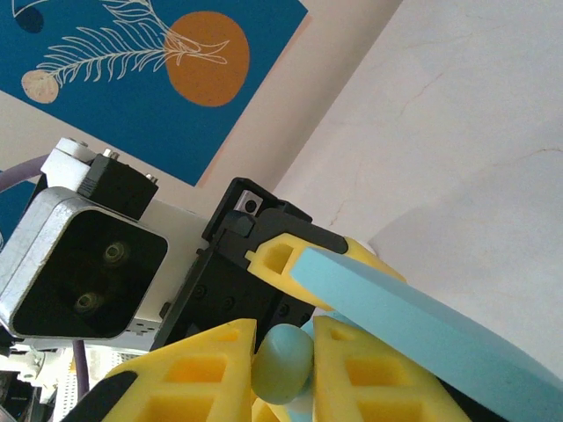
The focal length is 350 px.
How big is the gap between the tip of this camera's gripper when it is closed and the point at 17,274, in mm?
84

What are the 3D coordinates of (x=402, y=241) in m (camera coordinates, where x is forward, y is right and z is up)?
(0.461, 0.166, -0.042)

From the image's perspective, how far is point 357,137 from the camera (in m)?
0.608

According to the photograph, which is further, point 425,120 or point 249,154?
point 249,154

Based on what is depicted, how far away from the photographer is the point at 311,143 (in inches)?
27.56

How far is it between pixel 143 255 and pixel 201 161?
596 millimetres

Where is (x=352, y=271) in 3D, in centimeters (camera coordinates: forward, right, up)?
(7.1, 1.5, -1.3)

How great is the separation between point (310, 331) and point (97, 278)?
7.8cm

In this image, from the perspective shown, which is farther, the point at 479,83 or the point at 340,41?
the point at 340,41

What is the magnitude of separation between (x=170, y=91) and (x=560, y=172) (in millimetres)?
585

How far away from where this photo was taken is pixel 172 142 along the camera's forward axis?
0.663 metres

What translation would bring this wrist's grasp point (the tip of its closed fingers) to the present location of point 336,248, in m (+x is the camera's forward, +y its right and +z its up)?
(0.020, 0.017, 0.021)

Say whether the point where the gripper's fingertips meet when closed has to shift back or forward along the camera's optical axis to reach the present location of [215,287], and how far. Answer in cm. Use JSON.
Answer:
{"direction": "forward", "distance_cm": 6.0}

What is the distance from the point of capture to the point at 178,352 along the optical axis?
71 millimetres

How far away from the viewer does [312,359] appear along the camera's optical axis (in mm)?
82

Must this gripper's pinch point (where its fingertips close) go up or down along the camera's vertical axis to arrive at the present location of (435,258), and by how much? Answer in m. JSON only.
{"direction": "down", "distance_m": 0.026}

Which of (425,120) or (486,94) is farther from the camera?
(425,120)

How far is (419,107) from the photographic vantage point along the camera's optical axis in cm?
53.2

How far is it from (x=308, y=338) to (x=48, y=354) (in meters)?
1.472

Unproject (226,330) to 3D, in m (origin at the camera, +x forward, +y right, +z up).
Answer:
(0.081, -0.012, -0.029)

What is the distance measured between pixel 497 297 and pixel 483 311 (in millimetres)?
20

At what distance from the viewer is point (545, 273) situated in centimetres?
33.1

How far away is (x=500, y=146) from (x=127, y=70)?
573 mm

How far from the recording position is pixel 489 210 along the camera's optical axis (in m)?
0.393

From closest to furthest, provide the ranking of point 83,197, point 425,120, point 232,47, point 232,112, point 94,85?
point 83,197
point 425,120
point 94,85
point 232,47
point 232,112

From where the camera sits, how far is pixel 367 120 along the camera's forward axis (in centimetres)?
60.6

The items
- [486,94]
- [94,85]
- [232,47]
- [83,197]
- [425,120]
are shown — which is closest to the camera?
[83,197]
